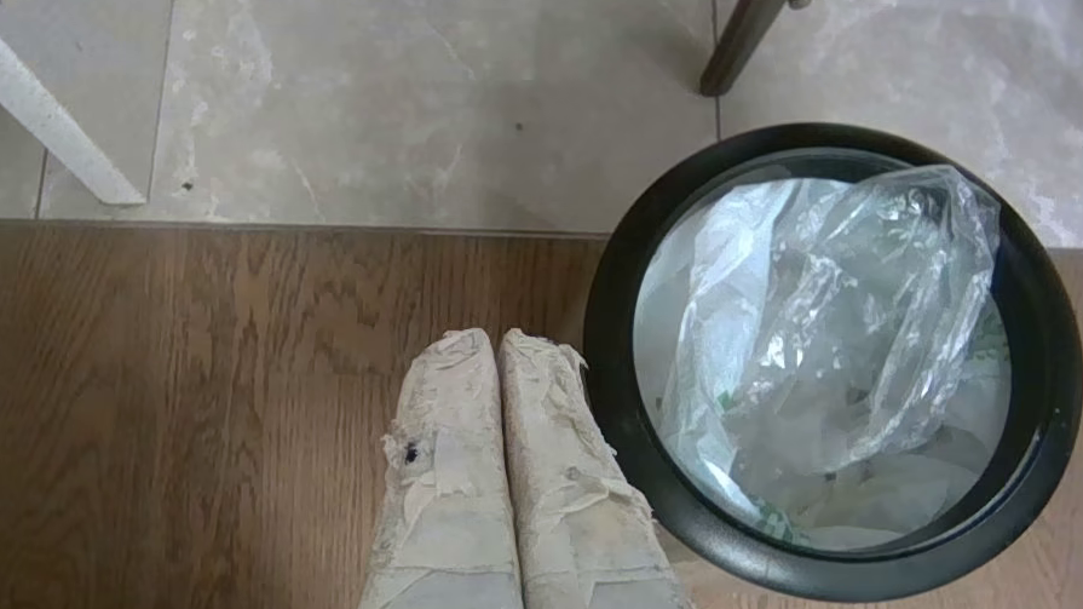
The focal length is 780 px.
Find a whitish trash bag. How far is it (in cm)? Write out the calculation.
Location: (824, 361)
Edge pixels: (809, 180), (834, 547)
Size in pixels = sqrt((834 - 809)**2 + (547 - 180)**2) = 368 px
Actual size ~ 16.4 cm
Distance from the camera = focal length * actual size / size in pixels = 780 * 16.4 / 368 = 34.8 cm
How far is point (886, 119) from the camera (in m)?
0.701
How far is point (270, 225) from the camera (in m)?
0.695
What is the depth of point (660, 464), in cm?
32.5
